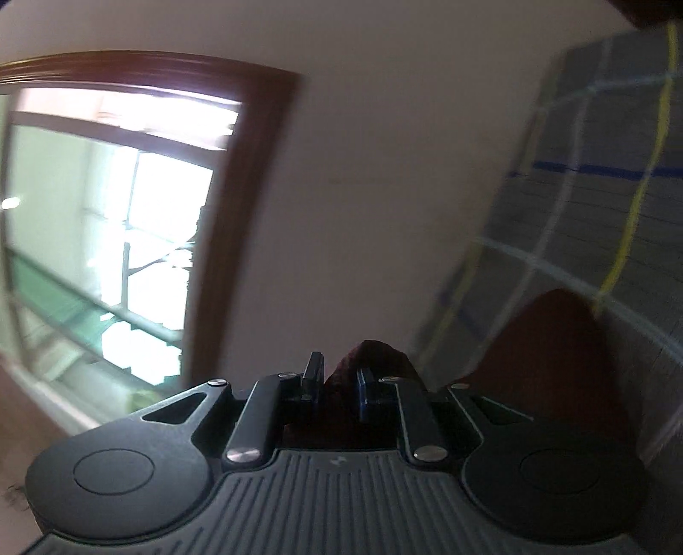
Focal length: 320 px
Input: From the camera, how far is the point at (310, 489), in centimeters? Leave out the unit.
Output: 4.7
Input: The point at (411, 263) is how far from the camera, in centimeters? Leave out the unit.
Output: 48.0
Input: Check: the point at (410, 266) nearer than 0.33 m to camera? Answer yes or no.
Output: No.
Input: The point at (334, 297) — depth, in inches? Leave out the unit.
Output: 20.8
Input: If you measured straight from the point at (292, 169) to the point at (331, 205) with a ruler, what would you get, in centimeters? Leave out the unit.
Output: 8.5
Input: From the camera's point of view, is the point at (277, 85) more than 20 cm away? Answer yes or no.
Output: Yes.
